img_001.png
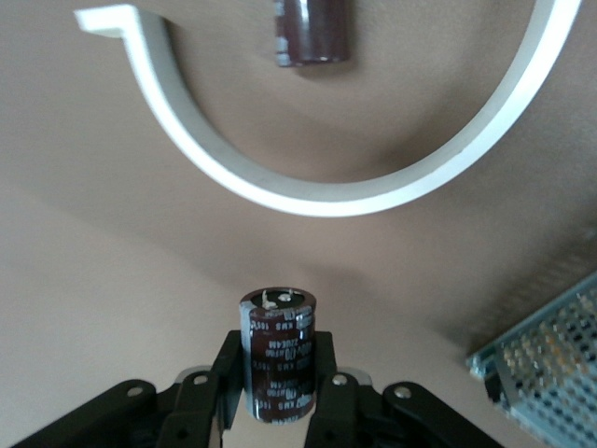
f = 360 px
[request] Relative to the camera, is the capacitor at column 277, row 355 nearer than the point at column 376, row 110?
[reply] yes
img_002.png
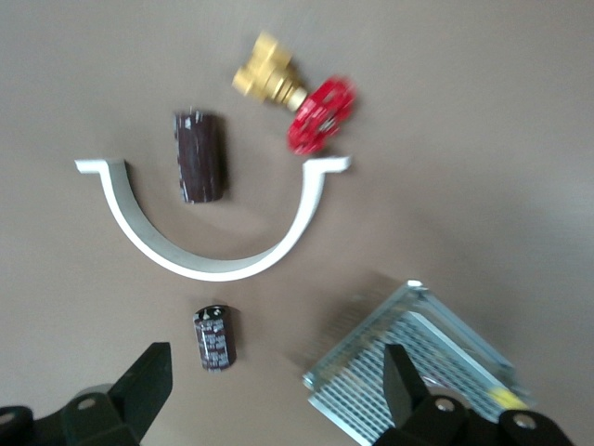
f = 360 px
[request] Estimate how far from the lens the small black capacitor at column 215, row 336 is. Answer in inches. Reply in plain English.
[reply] Measured from the camera, the small black capacitor at column 215, row 336 is 11.1in away.
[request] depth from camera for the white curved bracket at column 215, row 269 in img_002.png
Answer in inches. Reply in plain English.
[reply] The distance between the lens and the white curved bracket at column 215, row 269 in img_002.png is 10.8in.
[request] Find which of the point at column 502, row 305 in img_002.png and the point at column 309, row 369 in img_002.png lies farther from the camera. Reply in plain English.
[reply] For the point at column 502, row 305 in img_002.png versus the point at column 309, row 369 in img_002.png, the deeper object is the point at column 309, row 369 in img_002.png.
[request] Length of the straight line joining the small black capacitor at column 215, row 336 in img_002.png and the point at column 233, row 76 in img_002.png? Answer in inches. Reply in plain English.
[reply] Going straight from the small black capacitor at column 215, row 336 in img_002.png to the point at column 233, row 76 in img_002.png covers 7.6in.
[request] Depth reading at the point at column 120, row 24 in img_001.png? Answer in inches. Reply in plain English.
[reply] The range from the camera to the point at column 120, row 24 in img_001.png is 5.6in.
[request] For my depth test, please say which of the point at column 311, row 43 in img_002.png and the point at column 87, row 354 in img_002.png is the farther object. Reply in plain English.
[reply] Of the point at column 311, row 43 in img_002.png and the point at column 87, row 354 in img_002.png, the camera is farther from the point at column 87, row 354 in img_002.png.
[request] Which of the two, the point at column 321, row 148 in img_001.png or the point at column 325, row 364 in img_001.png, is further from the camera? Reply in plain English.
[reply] Of the point at column 321, row 148 in img_001.png and the point at column 325, row 364 in img_001.png, the one with the larger depth is the point at column 321, row 148 in img_001.png.
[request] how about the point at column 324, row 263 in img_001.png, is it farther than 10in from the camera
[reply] no
